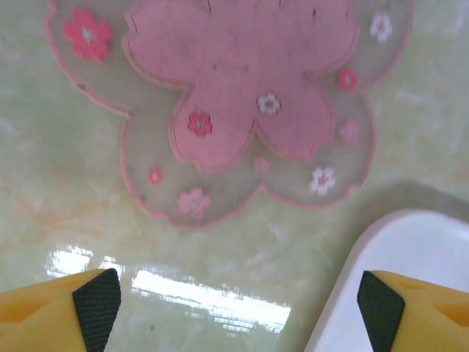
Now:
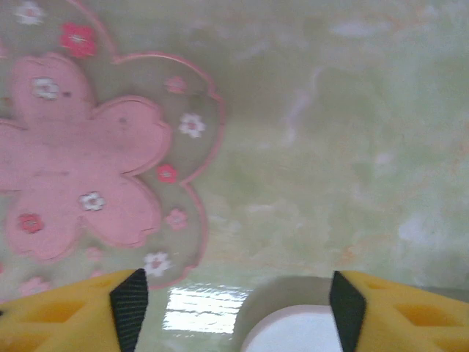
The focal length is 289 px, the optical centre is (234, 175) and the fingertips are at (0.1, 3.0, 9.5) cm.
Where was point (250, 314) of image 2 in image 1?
[364, 214]
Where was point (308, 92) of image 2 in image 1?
out of view
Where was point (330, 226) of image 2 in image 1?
[463, 136]
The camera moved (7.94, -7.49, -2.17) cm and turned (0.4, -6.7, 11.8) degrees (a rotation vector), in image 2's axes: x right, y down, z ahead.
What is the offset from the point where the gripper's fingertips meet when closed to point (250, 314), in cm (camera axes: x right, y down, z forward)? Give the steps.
Match in image 1: (364, 214)
Lens distortion: small
Corrected for the turn = (364, 214) rotated by (-0.4, 6.7, -11.8) degrees = (413, 186)
Parallax in x = 413 - 250 = 163 px
Pixels from centre = 413 - 234 = 179 px
Depth = (focal length * move right - pixels from centre * move ahead) / parallax = (289 * 7.94 - 179 * (-2.17)) / 163 = (2294.66 - (-388.43)) / 163 = 2683.09 / 163 = 16.5 cm
Right of the camera = (x - centre x) * depth / focal length = (250 - 234) * 16.5 / 289 = 0.9 cm
Down from the camera = (y - centre y) * depth / focal length = (314 - 175) * 16.5 / 289 = 7.9 cm
Offset = (right, down, depth) - fingertips = (0.9, 7.9, 16.5) - (0.1, 3.0, 9.5) = (0.8, 4.9, 7.0) cm
Between the fingers? no
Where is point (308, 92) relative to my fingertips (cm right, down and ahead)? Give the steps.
Match in image 1: out of view, so can't triangulate
Estimated depth ~ 14.6 cm
Right of the camera = (x - centre x) * depth / focal length = (308 - 234) * 14.6 / 289 = 3.7 cm
Down from the camera = (y - centre y) * depth / focal length = (92 - 175) * 14.6 / 289 = -4.2 cm
Offset = (right, down, depth) - fingertips = (3.7, -4.2, 14.6) - (0.1, 3.0, 9.5) = (3.6, -7.2, 5.1) cm
Between the fingers? no
